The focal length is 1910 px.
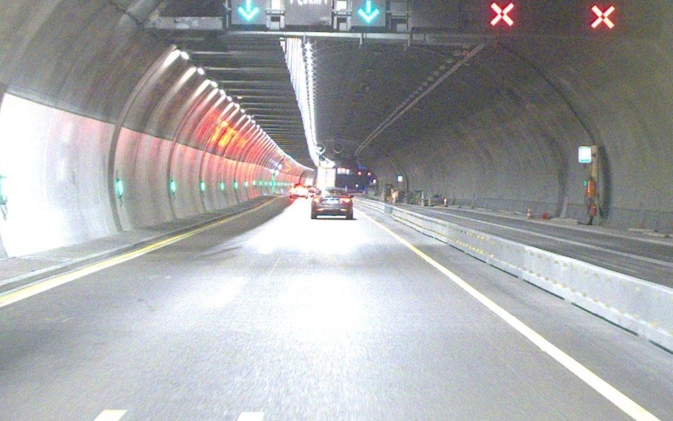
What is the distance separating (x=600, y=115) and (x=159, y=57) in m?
26.5

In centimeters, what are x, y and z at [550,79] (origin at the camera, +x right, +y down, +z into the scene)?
(864, -525, 7670)

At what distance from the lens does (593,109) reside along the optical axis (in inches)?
2878

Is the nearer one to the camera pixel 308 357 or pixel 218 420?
pixel 218 420

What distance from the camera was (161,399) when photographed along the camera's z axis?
13.5m

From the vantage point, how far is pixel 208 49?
186ft

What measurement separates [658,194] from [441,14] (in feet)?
70.5

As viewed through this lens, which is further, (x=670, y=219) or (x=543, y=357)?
(x=670, y=219)

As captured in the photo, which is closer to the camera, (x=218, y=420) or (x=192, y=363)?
(x=218, y=420)

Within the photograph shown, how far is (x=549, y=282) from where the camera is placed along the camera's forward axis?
2925 cm

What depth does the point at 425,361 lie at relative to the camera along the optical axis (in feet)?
54.8

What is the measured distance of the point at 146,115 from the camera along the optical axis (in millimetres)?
55710

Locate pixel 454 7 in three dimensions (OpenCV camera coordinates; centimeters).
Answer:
(279, -478, 4529)

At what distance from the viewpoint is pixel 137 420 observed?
12.3 meters

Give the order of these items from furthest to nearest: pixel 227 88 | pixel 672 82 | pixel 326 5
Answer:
pixel 227 88
pixel 672 82
pixel 326 5

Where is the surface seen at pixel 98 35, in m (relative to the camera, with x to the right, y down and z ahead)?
(-4.91, -3.57, 39.26)

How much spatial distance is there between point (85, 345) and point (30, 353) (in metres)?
0.85

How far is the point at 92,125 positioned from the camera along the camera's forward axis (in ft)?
148

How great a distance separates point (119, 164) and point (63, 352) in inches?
1373

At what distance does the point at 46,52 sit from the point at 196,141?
4023cm

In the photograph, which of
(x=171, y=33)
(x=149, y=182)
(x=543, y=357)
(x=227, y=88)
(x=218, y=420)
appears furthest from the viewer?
(x=227, y=88)

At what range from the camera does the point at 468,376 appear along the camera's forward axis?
15.2 m

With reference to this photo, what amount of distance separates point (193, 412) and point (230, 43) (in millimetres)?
41098
